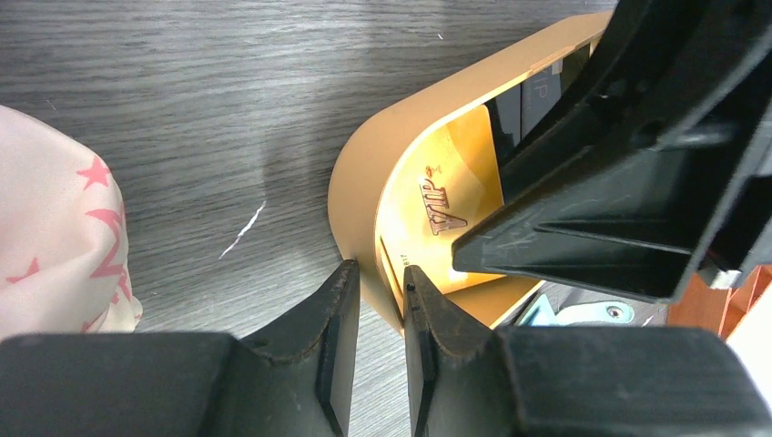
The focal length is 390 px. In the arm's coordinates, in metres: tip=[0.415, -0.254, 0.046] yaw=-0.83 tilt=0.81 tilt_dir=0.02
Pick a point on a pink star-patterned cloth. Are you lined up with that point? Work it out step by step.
Pink star-patterned cloth: pixel (66, 281)
Going straight down, the gripper lands at: (379, 268)
Offset right in the picture ≈ -0.088 m
Offset up in the picture ≈ 0.028 m, after correcting for the viewing angle (in raw pixels, the point is below the landing spot)
Picture right, in the arm's axes = (cos(yaw), sin(yaw)) = (cos(-0.83), sin(-0.83)) = (0.675, -0.738)
Picture up, in the arm's axes = (-sin(yaw), cos(yaw)) = (0.738, 0.675)
Move = offset right × picture right + offset up × picture up = -0.088 × (0.675, -0.738) + 0.028 × (0.738, 0.675) = (-0.039, 0.084) m
Target = tip + move = (0.415, -0.254) + (-0.039, 0.084) = (0.376, -0.170) m
Length of the move = √((-0.039)² + 0.084²) = 0.093 m
Lined up (within 0.02 m)? 0.093 ≥ 0.02, so no
